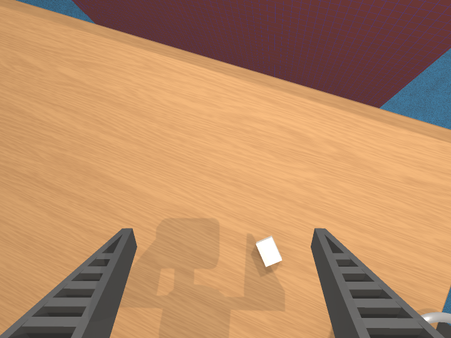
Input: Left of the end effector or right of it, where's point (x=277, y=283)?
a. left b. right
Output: b
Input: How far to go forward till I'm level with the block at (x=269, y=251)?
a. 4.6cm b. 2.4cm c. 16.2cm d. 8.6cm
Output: c
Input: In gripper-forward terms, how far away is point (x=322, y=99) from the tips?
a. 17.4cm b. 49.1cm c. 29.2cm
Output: c
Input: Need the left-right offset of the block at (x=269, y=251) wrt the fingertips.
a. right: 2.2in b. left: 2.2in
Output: a
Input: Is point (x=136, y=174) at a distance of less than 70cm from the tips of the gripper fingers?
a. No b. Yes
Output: b
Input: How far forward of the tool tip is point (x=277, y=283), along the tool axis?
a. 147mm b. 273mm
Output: a
